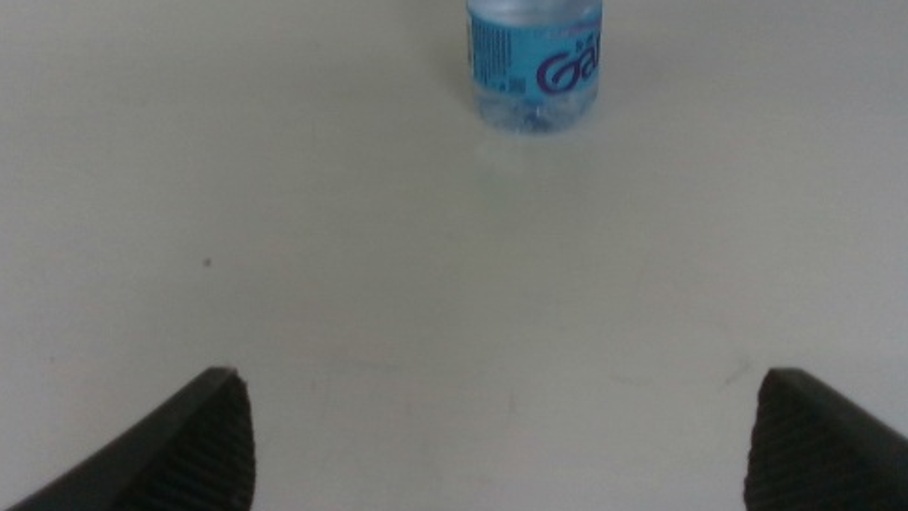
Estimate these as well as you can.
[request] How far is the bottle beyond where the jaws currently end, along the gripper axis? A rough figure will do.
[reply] Roughly 30 centimeters ahead of the tips.
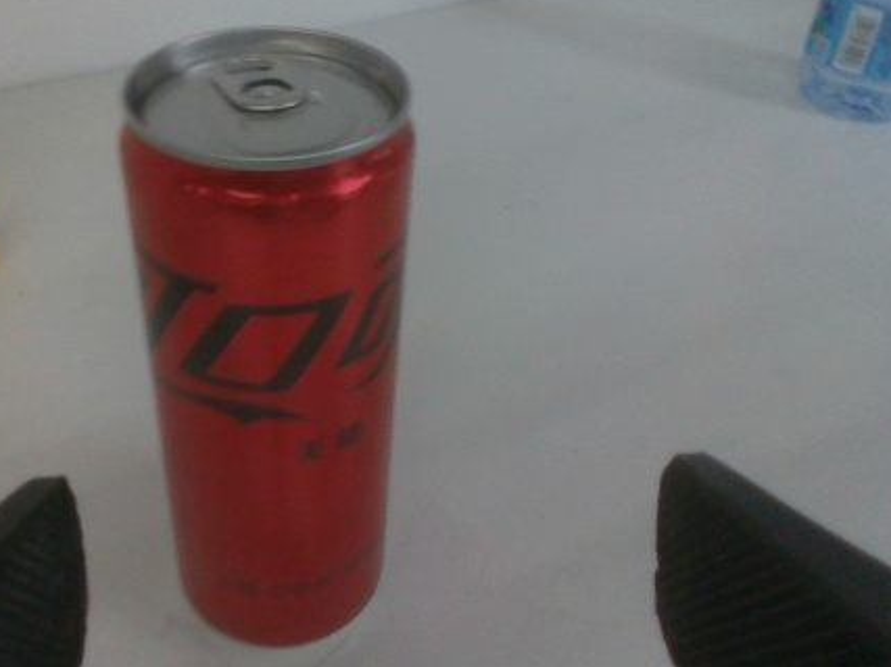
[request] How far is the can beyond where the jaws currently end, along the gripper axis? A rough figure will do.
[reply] Roughly 7 centimeters ahead of the tips.
